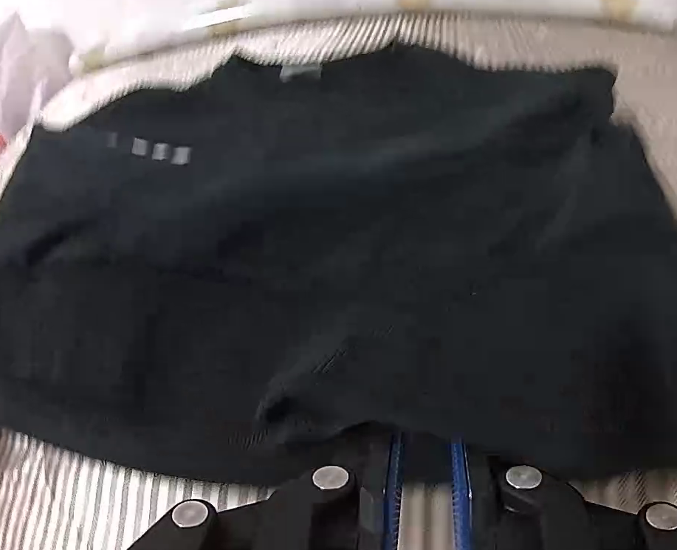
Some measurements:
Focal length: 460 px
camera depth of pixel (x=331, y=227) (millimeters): 229
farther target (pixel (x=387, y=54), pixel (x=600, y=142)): pixel (x=387, y=54)
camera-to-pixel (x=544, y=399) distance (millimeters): 141
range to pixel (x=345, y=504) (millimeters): 77
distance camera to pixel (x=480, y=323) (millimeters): 167
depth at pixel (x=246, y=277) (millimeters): 227
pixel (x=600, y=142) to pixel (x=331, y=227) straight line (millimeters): 172
